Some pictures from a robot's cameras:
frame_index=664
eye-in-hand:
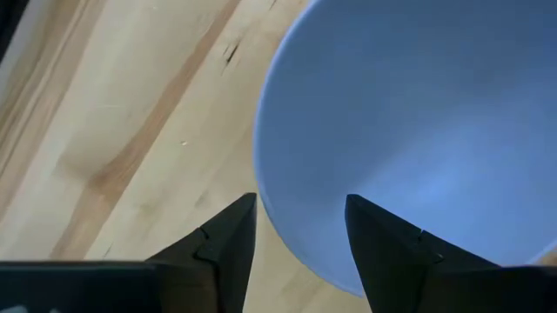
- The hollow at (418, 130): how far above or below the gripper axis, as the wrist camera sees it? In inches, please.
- Up 0.7 inches.
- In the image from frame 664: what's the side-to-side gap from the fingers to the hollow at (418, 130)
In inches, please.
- Right 2.5 inches.
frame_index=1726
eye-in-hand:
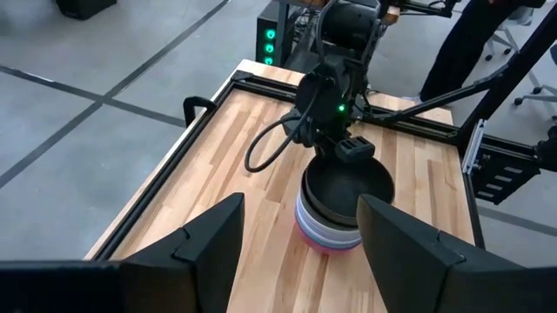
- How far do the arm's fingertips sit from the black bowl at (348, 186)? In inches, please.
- 14.9 inches.
